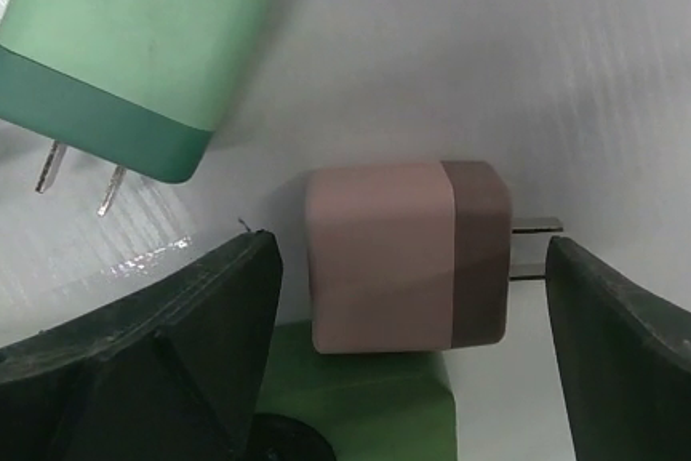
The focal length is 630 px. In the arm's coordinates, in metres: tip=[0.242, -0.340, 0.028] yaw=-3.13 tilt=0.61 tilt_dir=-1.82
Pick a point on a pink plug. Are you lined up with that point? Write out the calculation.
Pink plug: pixel (384, 248)
Spot straight below the gripper: (410, 243)
Error right in the picture ≈ -0.007 m
Error up in the picture ≈ 0.004 m
Picture right, in the arm's axes = (cos(yaw), sin(yaw)) = (cos(-3.13), sin(-3.13)) = (-1.000, -0.012)
Picture up, in the arm's axes = (-sin(yaw), cos(yaw)) = (0.012, -1.000)
Move = error right × picture right + error up × picture up = -0.007 × (-1.000, -0.012) + 0.004 × (0.012, -1.000) = (0.007, -0.004) m
New position = tip + move = (0.242, -0.340) + (0.007, -0.004) = (0.249, -0.344) m
Length of the move = √(0.007² + (-0.004)²) = 0.008 m
Lined up (within 0.02 m)? 0.008 < 0.02, so yes
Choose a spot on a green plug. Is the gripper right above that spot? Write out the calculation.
Green plug: pixel (128, 26)
Spot straight below the gripper: (410, 243)
Error right in the picture ≈ -0.052 m
Error up in the picture ≈ 0.052 m
Picture right, in the arm's axes = (cos(yaw), sin(yaw)) = (cos(-3.13), sin(-3.13)) = (-1.000, -0.012)
Picture up, in the arm's axes = (-sin(yaw), cos(yaw)) = (0.012, -1.000)
Move = error right × picture right + error up × picture up = -0.052 × (-1.000, -0.012) + 0.052 × (0.012, -1.000) = (0.053, -0.051) m
New position = tip + move = (0.242, -0.340) + (0.053, -0.051) = (0.295, -0.391) m
Length of the move = √(0.053² + (-0.051)²) = 0.074 m
Lined up (within 0.02 m)? 0.074 ≥ 0.02, so no
